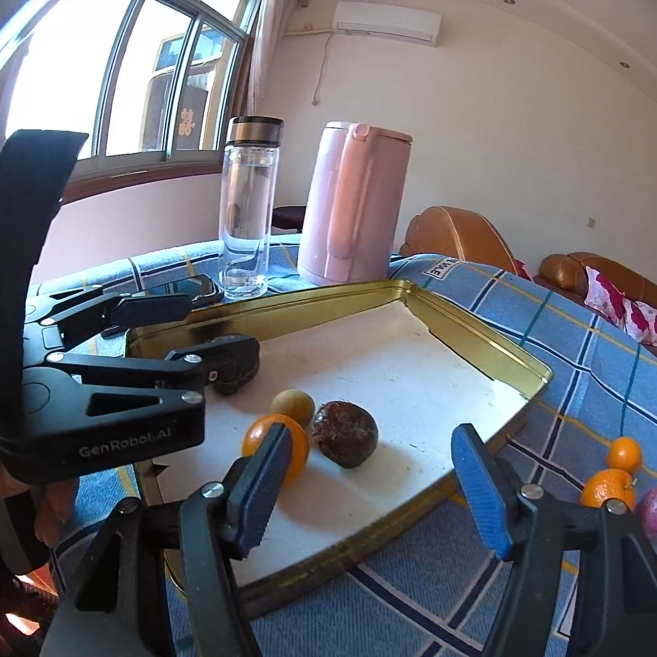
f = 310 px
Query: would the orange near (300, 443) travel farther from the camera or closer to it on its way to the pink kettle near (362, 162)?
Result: farther
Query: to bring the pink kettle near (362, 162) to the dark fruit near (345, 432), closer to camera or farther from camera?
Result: closer
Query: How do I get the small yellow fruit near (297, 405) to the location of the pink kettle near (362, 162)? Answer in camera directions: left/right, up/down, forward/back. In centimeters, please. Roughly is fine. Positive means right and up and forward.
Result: +4, +23, +10
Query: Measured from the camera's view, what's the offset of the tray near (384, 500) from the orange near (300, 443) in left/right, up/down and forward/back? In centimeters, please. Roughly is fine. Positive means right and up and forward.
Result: +4, -4, +1
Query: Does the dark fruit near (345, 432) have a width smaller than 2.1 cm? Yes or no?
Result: no
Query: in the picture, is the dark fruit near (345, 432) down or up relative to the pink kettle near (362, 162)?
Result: down
